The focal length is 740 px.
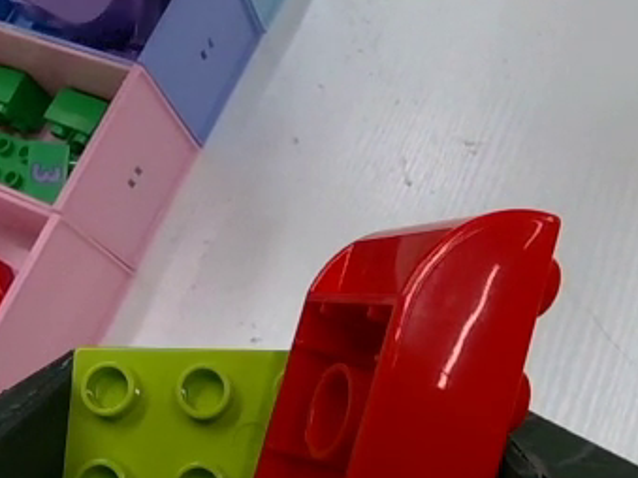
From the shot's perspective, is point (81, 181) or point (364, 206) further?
point (364, 206)

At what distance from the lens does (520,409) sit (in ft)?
0.332

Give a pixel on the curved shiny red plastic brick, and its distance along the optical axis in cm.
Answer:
[431,392], 8.6 cm

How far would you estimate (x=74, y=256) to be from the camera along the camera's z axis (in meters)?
0.319

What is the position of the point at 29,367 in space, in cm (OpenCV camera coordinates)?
(-12.7, 5.6, 31.3)

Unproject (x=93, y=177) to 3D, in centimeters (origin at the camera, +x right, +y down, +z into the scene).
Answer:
(-9.7, -2.6, 31.3)

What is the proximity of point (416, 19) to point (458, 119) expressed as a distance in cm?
6.4

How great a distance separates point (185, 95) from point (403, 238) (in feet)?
0.914

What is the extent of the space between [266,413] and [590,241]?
24.3 centimetres

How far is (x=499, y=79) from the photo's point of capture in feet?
1.204

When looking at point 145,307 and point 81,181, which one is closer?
point 81,181

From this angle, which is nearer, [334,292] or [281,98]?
[334,292]

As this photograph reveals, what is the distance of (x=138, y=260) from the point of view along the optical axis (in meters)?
0.368

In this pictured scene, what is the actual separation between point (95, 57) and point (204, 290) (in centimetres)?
11.9

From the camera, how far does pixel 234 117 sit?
392 mm

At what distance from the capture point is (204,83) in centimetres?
37.1

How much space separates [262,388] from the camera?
0.402ft

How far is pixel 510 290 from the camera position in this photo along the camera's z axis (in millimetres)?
89
